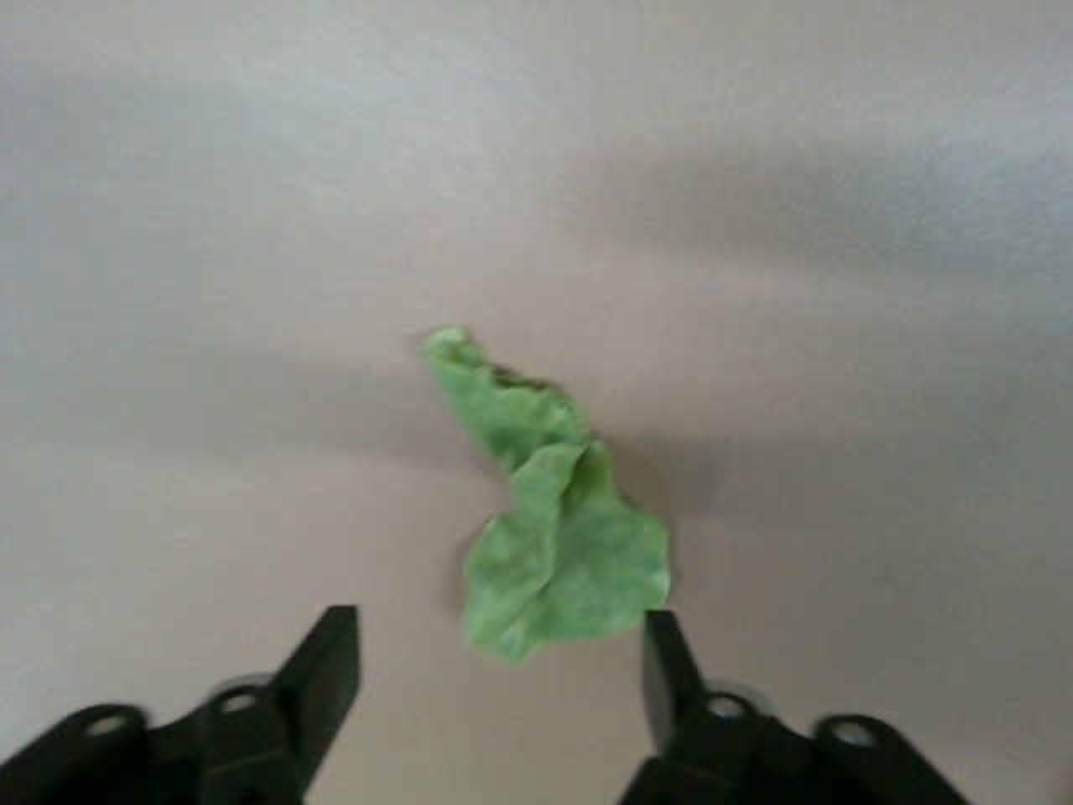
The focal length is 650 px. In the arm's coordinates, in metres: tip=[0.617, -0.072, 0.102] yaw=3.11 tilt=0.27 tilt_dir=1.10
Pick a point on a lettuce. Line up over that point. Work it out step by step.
Lettuce: pixel (562, 529)
Going straight down, the gripper lands at: (538, 508)
Gap right in the image: about 0.008 m
Gap up in the image: about -0.017 m
Image right, in the arm's axes = (cos(yaw), sin(yaw)) = (cos(3.11), sin(3.11)) = (-1.000, 0.032)
Image up, in the arm's axes = (-sin(yaw), cos(yaw)) = (-0.032, -1.000)
Move = gap right * image right + gap up * image up = 0.008 * (-1.000, 0.032) + (-0.017) * (-0.032, -1.000) = (-0.007, 0.017) m
New position = tip + move = (0.617, -0.072) + (-0.007, 0.017) = (0.610, -0.055) m
Distance to move = sqrt((-0.007)^2 + 0.017^2) = 0.018 m
Already lined up (within 0.02 m)? 0.018 < 0.02, so yes
